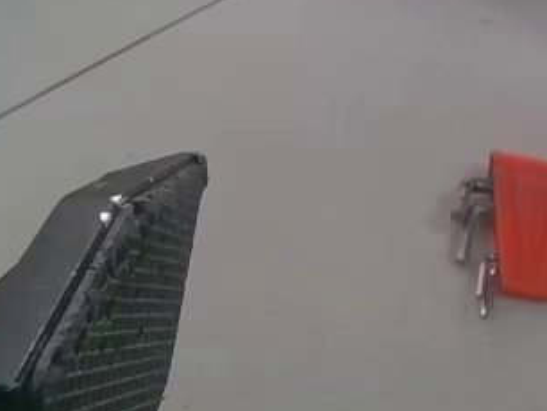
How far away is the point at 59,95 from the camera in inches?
9.68

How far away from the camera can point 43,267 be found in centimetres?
7.2

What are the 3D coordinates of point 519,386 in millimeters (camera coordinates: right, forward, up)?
(62, 175, -46)

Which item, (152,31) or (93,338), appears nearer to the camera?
(93,338)

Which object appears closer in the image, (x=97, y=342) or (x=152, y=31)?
(x=97, y=342)

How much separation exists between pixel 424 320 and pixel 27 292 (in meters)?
0.14

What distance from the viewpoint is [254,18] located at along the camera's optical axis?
273mm

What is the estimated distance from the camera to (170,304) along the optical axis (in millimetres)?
91

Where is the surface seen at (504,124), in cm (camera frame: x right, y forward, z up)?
(7.9, 23.2, 2.8)

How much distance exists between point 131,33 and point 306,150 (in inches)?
3.48

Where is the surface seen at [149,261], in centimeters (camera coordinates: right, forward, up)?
(-1.4, 8.3, -0.6)

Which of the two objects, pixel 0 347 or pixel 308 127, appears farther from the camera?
pixel 308 127

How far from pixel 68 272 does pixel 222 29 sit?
21.0cm

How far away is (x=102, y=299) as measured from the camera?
72mm

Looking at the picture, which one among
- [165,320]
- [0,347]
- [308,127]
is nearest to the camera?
[0,347]

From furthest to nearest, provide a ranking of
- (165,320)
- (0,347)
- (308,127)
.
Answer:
(308,127) → (165,320) → (0,347)

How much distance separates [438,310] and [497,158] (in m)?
0.06

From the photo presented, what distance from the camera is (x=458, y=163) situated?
8.74 inches

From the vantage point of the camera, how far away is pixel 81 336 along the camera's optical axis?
0.07m

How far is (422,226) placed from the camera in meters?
0.21

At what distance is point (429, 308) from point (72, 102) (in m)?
0.14

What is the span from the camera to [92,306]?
0.07 m

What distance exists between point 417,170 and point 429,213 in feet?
0.06
